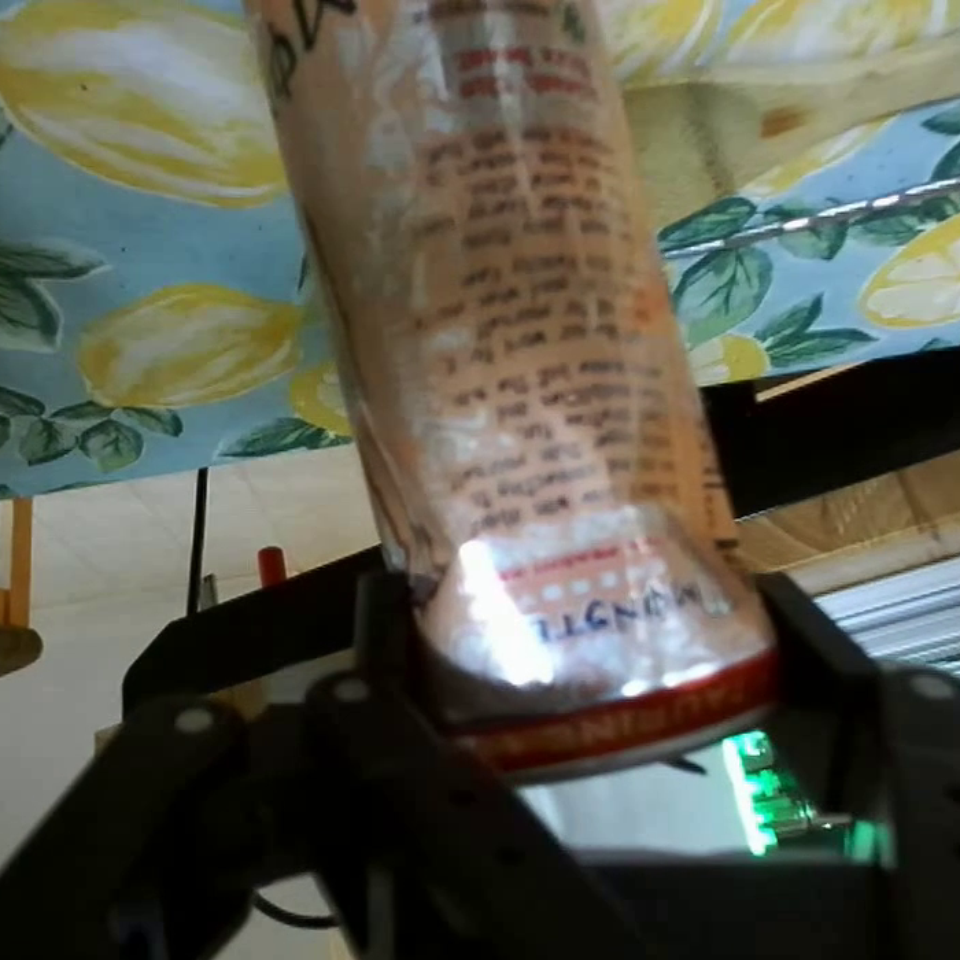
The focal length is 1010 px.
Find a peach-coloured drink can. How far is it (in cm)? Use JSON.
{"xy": [550, 505], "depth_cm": 13.7}
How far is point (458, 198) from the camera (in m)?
0.14
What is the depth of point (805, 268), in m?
0.36
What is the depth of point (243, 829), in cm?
11.4
